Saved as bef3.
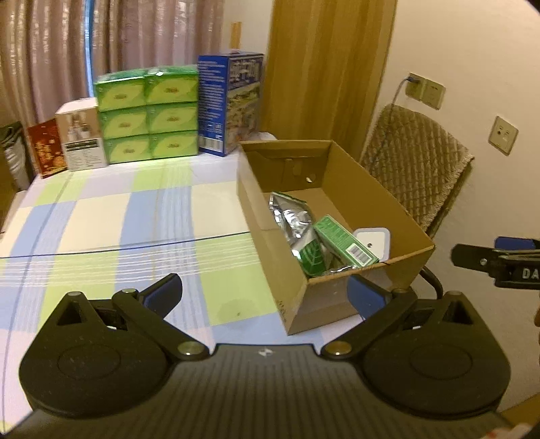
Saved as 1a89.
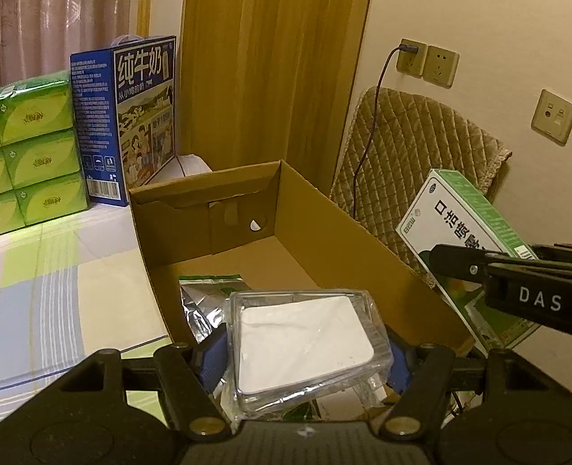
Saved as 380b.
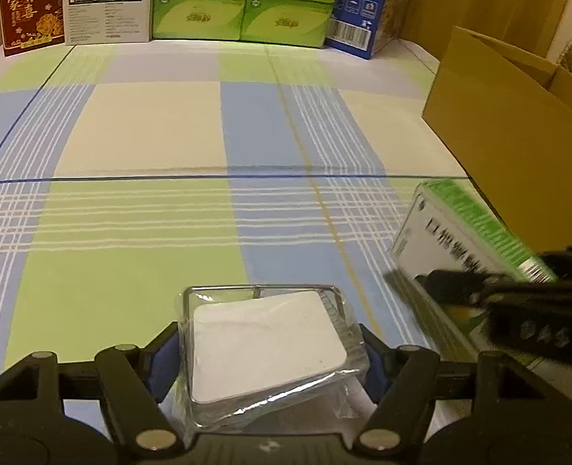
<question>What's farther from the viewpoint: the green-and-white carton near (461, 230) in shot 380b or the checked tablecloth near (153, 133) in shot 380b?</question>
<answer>The checked tablecloth, it's more distant.</answer>
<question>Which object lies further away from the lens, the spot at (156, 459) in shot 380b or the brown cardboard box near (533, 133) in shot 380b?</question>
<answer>The brown cardboard box near (533, 133) in shot 380b is further away.</answer>
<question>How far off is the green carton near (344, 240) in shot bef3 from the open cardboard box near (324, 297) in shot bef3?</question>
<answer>The distance is about 102 mm.</answer>
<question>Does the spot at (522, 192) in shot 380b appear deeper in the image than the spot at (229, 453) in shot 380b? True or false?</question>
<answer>true</answer>
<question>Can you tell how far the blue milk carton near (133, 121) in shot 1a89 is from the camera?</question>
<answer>Somewhere near 510 mm.</answer>
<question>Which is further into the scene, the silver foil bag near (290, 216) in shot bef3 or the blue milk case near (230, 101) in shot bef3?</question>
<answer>The blue milk case is the farther one.</answer>
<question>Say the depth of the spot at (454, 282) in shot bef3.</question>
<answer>Depth: 680 mm.</answer>
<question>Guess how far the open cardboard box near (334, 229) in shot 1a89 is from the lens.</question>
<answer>Estimated at 376 mm.</answer>
